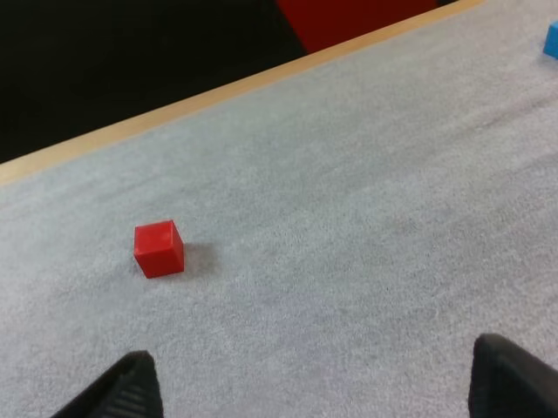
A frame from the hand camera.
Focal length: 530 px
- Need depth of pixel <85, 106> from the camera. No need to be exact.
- Its depth is about 82 cm.
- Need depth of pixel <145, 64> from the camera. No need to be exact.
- Its depth is about 89 cm.
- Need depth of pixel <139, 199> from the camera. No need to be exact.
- Its depth is about 60 cm.
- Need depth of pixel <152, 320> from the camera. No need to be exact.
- Its depth is about 50 cm.
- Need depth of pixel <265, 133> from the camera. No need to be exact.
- Its depth is about 65 cm.
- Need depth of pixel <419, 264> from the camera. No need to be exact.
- Its depth is about 50 cm.
